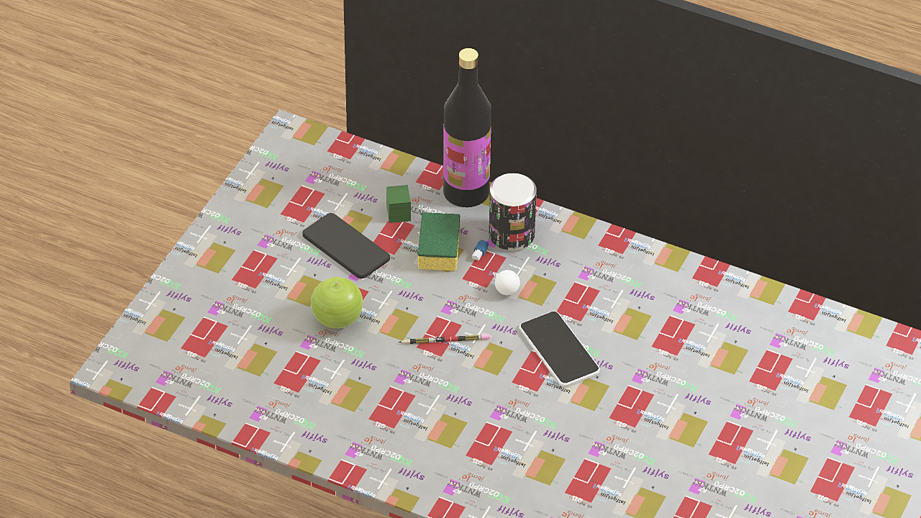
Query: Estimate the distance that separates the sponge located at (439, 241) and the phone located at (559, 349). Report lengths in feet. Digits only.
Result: 0.9
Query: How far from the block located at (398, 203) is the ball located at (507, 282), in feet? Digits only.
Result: 0.8
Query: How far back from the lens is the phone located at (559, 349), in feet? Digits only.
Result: 15.2
